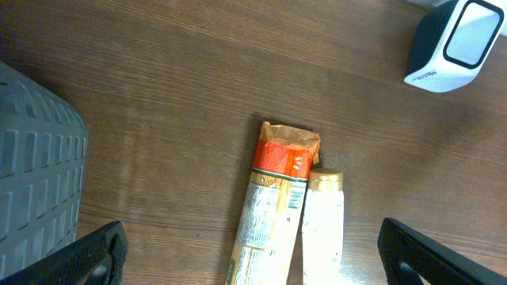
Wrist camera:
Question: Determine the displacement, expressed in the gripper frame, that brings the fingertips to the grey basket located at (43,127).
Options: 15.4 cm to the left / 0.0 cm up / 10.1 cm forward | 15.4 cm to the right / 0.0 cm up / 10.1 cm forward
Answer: 15.4 cm to the left / 0.0 cm up / 10.1 cm forward

